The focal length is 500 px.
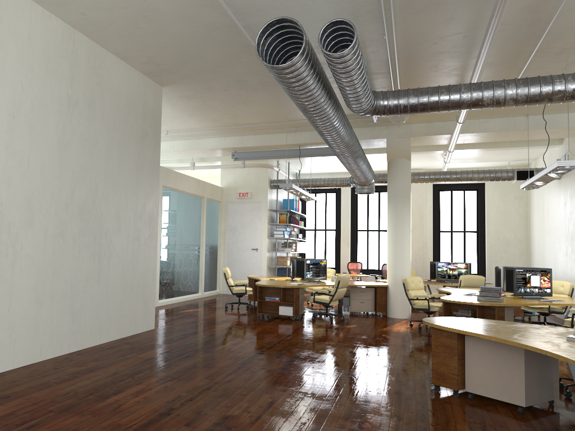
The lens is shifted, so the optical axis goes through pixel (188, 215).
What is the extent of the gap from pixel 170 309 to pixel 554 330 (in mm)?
7992

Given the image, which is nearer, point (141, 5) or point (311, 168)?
point (141, 5)

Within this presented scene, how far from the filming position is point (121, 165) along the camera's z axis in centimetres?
796

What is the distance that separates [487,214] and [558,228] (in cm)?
402

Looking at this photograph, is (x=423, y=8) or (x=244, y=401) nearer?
(x=244, y=401)

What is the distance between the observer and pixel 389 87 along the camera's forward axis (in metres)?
8.91

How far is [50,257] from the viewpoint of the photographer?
6.40 meters

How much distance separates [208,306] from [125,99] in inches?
254

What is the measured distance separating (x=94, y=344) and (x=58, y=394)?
7.85 feet

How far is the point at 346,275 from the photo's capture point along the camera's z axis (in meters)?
10.5

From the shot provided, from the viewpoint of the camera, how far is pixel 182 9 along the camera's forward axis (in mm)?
6207

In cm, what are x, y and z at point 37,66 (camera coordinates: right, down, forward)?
(-187, -185, 619)

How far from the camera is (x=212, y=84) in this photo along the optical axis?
29.6 feet

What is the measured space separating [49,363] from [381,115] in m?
5.48

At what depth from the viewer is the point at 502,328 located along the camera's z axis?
5.11 m

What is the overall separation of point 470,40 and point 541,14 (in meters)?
0.89

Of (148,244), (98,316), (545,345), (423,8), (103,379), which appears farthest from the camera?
(148,244)

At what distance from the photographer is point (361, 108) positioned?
6.60m

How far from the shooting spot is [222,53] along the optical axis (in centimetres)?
756

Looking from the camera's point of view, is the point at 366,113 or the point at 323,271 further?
the point at 323,271

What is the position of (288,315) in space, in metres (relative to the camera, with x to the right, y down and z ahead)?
(2.14, 2.13, 10.58)

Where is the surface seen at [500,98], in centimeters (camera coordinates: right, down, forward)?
(390, -146, 623)

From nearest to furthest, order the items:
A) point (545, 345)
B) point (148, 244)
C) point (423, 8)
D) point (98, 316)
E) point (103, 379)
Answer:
point (545, 345) < point (103, 379) < point (423, 8) < point (98, 316) < point (148, 244)
